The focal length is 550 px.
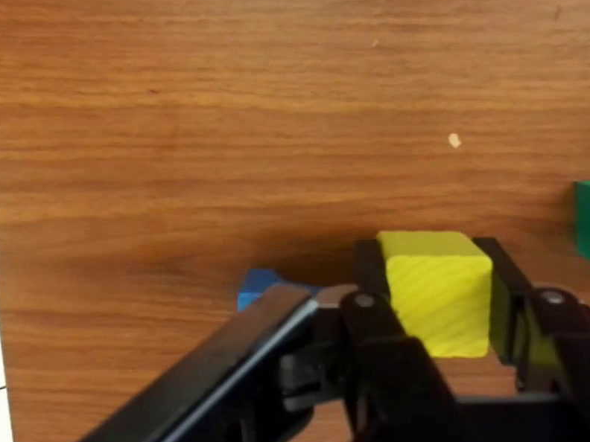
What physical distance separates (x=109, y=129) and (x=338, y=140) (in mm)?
89

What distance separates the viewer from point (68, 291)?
0.235 m

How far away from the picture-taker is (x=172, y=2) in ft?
0.682

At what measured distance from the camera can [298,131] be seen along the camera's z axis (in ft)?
0.697

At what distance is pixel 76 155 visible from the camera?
0.223 m

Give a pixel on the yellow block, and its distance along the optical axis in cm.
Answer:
[436,298], 14.8 cm

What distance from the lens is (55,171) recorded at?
8.87 inches

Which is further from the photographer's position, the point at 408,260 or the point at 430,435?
the point at 408,260

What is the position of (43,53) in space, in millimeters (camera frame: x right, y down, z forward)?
(-95, -64, 216)

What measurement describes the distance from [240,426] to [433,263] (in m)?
0.073

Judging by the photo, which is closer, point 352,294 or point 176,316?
point 352,294

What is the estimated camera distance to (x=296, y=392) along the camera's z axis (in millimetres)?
119

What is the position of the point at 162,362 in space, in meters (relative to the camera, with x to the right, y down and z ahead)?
(-0.056, 0.060, 0.238)

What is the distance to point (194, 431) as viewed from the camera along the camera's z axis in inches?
3.47

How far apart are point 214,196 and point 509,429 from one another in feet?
0.513

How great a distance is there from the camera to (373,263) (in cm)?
14.8

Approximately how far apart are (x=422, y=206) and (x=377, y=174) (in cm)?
2.2
